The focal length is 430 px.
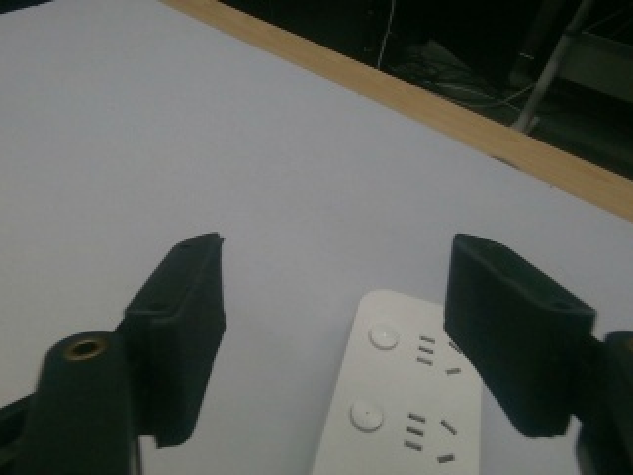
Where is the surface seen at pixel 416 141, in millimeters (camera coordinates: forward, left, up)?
(389, -88, 85)

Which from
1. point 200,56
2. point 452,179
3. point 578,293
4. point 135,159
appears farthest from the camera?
point 200,56

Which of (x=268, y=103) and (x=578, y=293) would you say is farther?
(x=268, y=103)

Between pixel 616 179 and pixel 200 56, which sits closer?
pixel 616 179

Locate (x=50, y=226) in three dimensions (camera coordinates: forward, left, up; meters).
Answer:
(0.277, 0.180, 0.007)

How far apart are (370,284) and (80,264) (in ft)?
0.605

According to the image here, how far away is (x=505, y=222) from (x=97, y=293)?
0.289 meters

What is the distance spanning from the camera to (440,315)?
23.3 centimetres

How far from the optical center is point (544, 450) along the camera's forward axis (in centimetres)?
22.4

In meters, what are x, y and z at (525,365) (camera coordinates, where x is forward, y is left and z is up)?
(0.077, -0.036, -0.022)

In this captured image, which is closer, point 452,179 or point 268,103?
point 452,179

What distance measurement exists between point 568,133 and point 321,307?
57.47 inches

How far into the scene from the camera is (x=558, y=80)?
1.442m

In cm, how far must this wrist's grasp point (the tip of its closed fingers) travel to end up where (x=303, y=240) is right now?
18.2

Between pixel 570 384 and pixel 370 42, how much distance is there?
1841 millimetres

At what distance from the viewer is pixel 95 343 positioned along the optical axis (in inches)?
2.51

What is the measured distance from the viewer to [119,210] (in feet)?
0.962

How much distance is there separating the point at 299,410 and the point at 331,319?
0.058m

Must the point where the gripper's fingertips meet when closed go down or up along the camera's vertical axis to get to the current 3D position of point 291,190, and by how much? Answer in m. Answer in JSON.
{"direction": "up", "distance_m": 0.044}

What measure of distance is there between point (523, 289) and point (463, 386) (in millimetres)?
147

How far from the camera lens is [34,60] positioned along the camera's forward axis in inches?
16.45

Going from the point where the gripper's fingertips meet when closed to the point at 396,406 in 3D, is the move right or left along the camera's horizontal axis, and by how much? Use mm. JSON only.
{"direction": "right", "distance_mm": 35}

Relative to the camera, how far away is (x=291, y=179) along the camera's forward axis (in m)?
0.336

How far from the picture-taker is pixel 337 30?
166.4 cm

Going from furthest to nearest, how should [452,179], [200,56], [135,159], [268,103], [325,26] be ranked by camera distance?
1. [325,26]
2. [200,56]
3. [268,103]
4. [452,179]
5. [135,159]

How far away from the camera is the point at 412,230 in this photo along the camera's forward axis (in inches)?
12.39

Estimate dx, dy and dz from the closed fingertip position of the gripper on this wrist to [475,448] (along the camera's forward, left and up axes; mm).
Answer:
(76, -67, -82)
